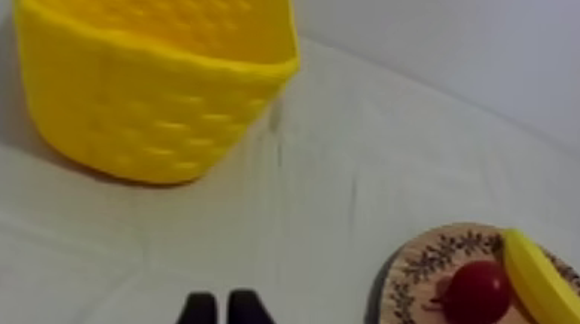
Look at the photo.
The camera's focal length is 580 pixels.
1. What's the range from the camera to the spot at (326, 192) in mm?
approx. 483 mm
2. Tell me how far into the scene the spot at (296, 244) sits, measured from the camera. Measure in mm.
approx. 422 mm
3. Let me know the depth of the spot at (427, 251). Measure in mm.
approx. 446 mm
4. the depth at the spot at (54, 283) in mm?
approx. 319 mm
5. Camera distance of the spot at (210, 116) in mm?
approx. 372 mm
